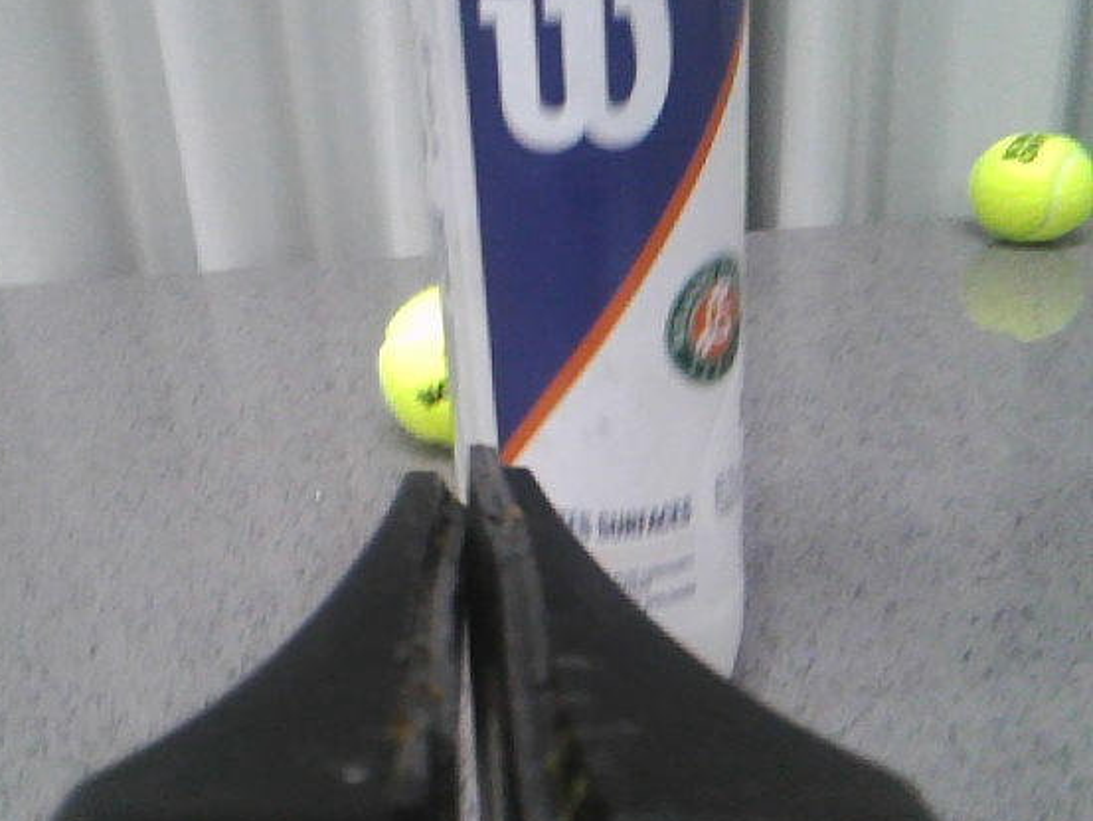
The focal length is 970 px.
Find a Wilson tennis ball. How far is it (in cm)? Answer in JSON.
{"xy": [1034, 179], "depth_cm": 55.9}
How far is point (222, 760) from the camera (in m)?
0.060
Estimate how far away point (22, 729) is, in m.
0.273
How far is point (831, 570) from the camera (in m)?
0.309
